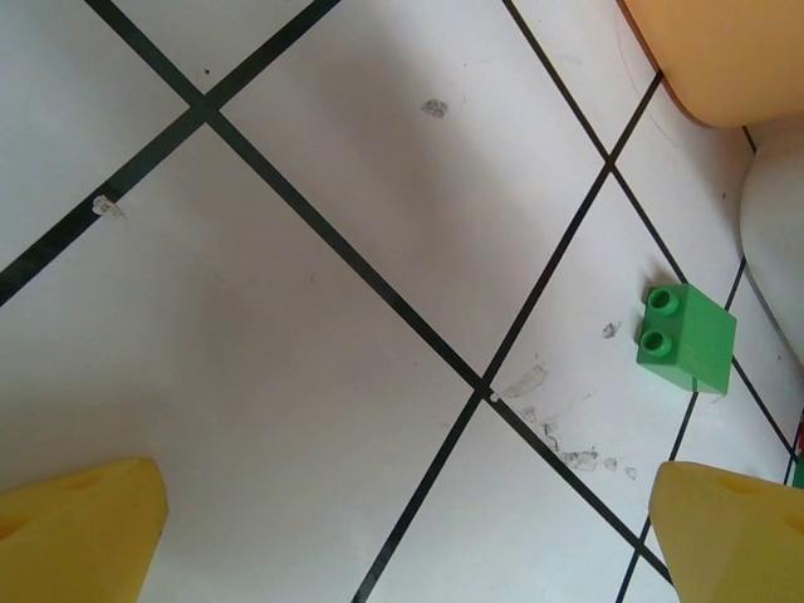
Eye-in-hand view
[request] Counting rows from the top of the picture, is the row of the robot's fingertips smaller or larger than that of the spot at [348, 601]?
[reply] smaller
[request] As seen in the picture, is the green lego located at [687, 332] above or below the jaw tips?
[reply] above
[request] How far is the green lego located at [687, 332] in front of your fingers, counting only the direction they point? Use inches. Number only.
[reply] 3.4
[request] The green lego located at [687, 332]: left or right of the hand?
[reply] right
